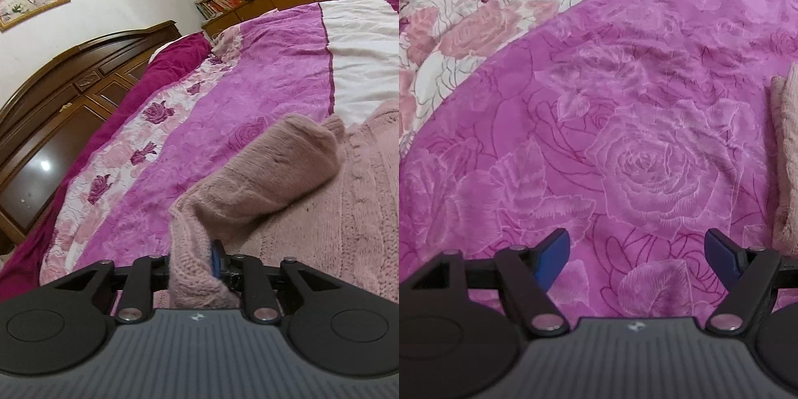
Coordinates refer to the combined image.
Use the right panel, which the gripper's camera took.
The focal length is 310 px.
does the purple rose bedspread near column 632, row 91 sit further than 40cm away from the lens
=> No
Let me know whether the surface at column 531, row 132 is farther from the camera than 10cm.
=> Yes
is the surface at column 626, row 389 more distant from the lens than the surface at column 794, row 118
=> No
